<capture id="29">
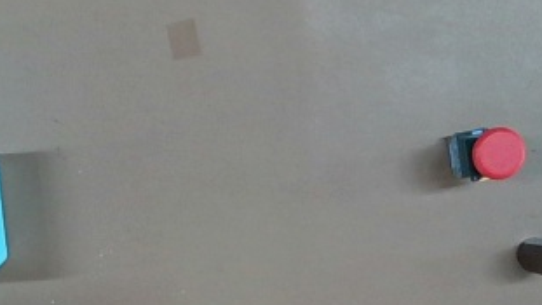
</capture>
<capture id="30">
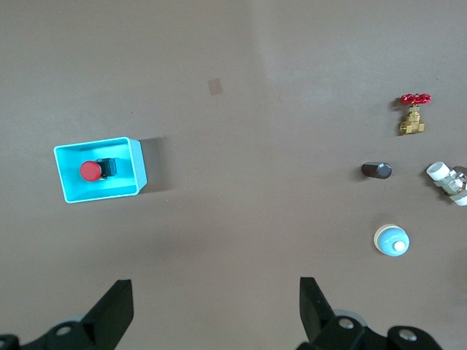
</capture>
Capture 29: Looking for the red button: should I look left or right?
right
